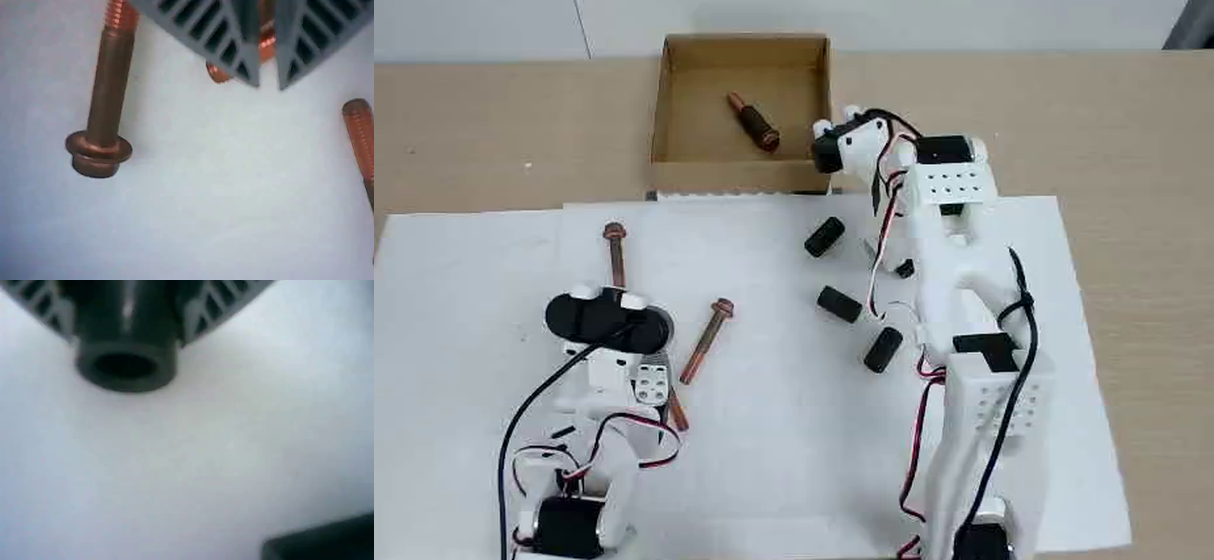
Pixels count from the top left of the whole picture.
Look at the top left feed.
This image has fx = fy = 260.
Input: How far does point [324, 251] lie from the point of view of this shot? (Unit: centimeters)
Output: It's about 14.5 cm away.
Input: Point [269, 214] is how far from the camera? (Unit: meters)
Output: I'd estimate 0.148 m.
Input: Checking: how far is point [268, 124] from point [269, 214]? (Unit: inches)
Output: I'd say 2.0 in.
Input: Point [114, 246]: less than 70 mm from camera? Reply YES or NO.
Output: NO
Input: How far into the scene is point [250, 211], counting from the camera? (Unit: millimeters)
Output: Depth: 149 mm.
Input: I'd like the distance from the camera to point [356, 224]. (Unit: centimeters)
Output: Around 14.3 cm.
